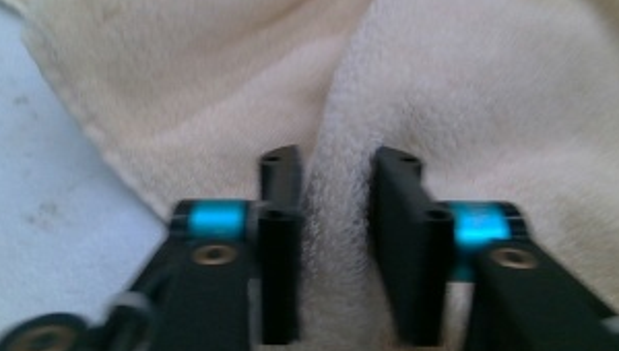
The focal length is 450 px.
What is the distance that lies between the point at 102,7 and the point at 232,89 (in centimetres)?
5.3

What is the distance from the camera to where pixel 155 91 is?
0.530 ft

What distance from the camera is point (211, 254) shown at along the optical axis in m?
0.072

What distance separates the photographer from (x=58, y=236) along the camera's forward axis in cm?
15.0

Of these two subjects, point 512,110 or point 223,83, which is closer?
point 512,110

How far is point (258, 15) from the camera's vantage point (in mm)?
176

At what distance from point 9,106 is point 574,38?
222 mm

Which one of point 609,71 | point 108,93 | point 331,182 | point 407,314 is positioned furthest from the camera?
point 609,71

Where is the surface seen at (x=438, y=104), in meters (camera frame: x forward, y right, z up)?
(0.138, 0.039, 0.022)

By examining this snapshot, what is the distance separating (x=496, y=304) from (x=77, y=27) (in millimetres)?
141

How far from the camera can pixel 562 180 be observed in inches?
5.48

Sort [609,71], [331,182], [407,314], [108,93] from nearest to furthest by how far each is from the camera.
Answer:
[407,314] → [331,182] → [108,93] → [609,71]

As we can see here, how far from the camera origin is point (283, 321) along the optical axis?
0.269ft

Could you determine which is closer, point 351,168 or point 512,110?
point 351,168

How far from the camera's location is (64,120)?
17.2 centimetres

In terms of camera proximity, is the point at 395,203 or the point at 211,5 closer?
the point at 395,203

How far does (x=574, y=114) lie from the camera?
161mm

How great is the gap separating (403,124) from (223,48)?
81 mm

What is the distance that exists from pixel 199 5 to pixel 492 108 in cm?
10.9

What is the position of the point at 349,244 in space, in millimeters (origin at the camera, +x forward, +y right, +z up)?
(105, 9, -16)

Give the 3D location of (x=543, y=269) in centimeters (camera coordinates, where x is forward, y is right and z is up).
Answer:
(6.9, 3.6, -1.4)

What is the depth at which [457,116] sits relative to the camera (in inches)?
5.48
